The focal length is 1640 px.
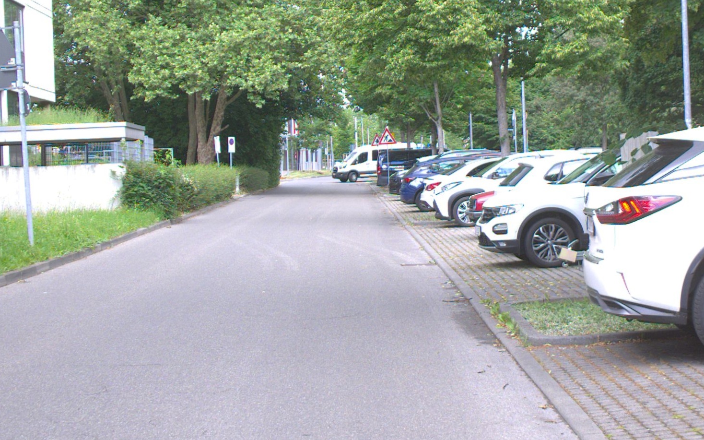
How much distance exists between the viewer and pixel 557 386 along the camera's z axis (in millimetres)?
11140

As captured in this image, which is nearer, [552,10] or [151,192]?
[552,10]

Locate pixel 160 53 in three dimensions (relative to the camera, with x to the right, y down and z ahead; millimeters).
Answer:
(-8124, -7007, 69835)

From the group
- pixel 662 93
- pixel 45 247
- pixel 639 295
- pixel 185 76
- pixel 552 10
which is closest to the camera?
pixel 639 295

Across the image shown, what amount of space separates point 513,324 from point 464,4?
21.1 metres

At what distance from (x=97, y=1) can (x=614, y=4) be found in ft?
125

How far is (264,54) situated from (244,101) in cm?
778

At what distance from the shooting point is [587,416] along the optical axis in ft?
32.3

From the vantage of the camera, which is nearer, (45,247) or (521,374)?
(521,374)

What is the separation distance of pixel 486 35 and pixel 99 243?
1113 cm

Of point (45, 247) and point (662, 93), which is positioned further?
point (662, 93)

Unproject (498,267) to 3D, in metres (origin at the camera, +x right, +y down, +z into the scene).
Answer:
(2.02, 0.64, 22.56)

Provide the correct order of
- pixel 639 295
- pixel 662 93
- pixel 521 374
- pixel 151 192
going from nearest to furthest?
1. pixel 639 295
2. pixel 521 374
3. pixel 151 192
4. pixel 662 93

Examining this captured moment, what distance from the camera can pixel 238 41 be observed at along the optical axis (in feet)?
228

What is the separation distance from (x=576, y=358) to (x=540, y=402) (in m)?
1.96

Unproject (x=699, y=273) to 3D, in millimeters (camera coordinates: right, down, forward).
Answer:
(2315, 354, 10953)

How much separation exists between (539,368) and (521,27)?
25496mm

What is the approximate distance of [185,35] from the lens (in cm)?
7004

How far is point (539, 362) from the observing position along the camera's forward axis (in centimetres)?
1241

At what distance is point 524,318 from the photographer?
14733 millimetres

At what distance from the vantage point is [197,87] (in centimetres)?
6995

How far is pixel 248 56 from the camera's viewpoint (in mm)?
70241

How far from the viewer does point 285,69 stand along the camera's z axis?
69.6 metres
